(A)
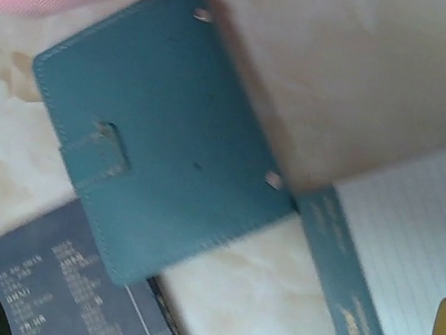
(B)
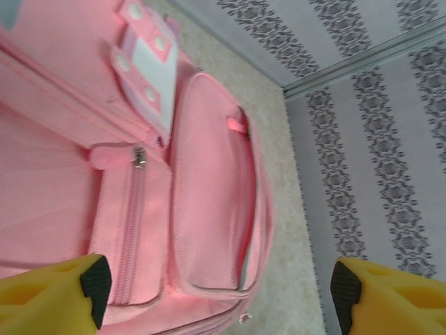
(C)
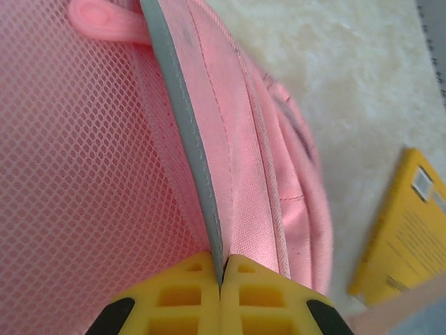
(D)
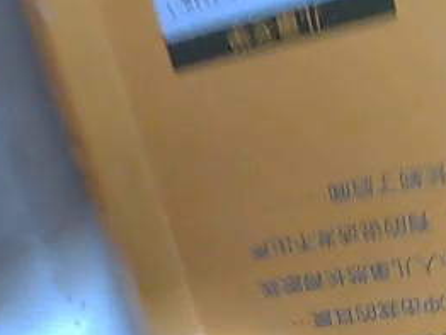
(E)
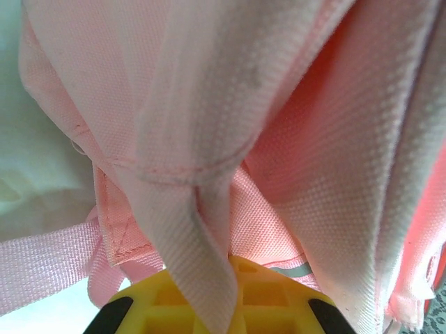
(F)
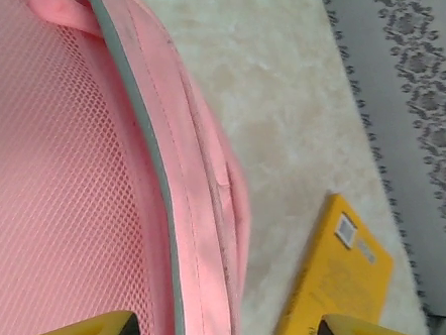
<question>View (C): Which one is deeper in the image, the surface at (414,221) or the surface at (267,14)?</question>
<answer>surface at (414,221)</answer>
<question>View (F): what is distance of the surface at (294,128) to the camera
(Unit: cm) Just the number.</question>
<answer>47.5</answer>
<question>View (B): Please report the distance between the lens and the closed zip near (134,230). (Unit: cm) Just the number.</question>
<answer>17.8</answer>
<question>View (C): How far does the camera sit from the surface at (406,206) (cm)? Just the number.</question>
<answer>32.8</answer>
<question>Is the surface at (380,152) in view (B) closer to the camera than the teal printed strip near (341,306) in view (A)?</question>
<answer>no</answer>
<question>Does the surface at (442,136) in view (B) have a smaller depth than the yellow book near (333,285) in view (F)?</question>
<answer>no</answer>
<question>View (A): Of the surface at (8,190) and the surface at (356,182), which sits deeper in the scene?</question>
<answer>surface at (8,190)</answer>
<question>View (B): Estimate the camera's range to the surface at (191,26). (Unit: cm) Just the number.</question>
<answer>49.4</answer>
